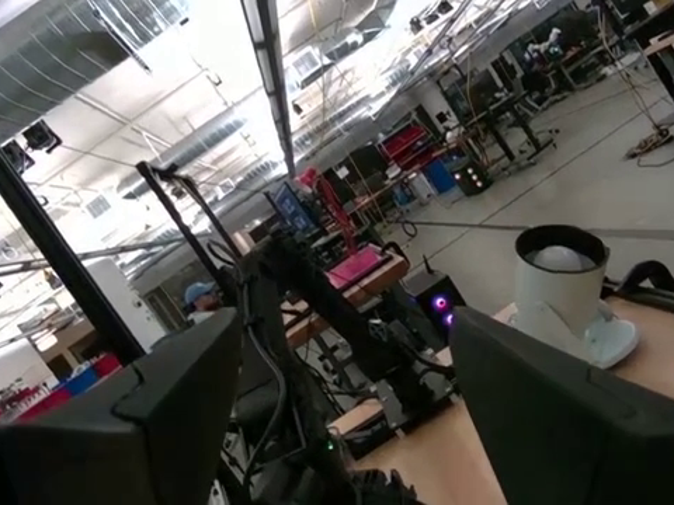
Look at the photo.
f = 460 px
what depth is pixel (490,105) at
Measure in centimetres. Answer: 551.7 centimetres
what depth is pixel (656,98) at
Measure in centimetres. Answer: 462.0 centimetres
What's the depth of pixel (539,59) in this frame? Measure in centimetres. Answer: 531.4 centimetres
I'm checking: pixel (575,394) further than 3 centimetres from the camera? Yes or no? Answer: yes
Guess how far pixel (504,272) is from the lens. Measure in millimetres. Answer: 3429 millimetres
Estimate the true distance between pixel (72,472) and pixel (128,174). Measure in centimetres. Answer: 539.6 centimetres
